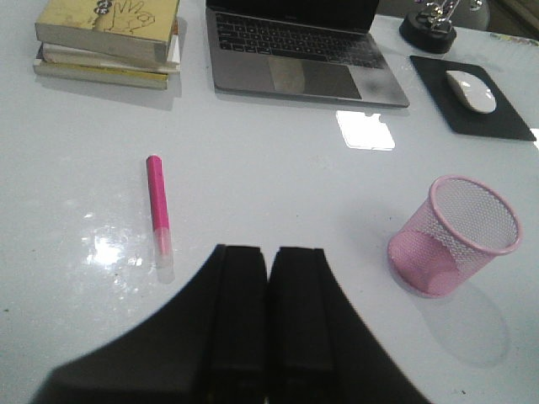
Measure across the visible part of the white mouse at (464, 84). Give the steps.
Physical size ~ 10.0 cm
Endpoints: (450, 70), (491, 111)
Apparent size = sqrt((491 - 450)**2 + (111 - 70)**2) = 58 px
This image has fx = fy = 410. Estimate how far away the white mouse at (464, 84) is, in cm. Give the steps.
Distance from the camera = focal length * physical size / apparent size = 410 * 10.0 / 58 = 70.7 cm
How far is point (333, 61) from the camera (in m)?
0.662
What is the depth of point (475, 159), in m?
0.602
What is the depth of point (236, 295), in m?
0.093
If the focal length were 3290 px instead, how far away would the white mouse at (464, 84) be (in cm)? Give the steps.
Distance from the camera = focal length * physical size / apparent size = 3290 * 10.0 / 58 = 567.2 cm
